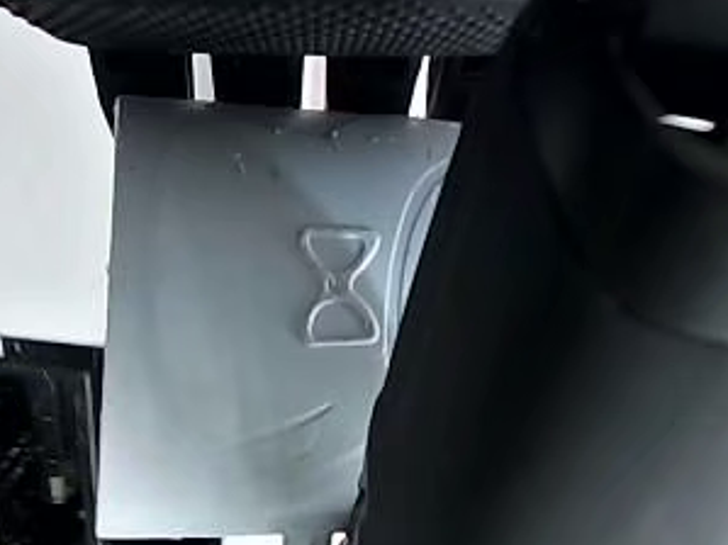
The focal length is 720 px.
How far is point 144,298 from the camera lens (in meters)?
0.10

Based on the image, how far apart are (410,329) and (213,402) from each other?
0.162ft

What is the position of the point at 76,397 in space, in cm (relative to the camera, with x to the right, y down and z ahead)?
(-22.0, 9.6, 54.6)

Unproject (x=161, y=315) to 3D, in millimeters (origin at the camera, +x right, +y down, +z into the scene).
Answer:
(-29, 6, 104)

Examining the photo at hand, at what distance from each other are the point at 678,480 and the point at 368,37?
0.161 ft

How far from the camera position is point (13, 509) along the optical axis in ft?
1.96

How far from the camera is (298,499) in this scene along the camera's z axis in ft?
0.35

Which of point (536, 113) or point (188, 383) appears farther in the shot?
point (188, 383)

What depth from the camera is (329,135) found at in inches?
3.98

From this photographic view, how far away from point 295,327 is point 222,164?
2.5 cm

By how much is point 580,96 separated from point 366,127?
57 millimetres

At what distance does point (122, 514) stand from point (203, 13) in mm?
77

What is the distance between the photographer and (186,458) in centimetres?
10.7

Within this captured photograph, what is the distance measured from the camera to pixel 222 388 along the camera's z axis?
10.5 cm

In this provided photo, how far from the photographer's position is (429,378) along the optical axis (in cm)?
6.1

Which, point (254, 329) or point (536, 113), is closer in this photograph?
point (536, 113)

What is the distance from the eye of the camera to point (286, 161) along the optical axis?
0.10 meters

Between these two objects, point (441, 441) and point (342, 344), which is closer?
point (441, 441)

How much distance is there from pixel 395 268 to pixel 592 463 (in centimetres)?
5.4

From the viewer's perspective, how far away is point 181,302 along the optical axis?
0.10 m

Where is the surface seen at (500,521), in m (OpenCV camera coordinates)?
(0.011, 0.020, 0.058)
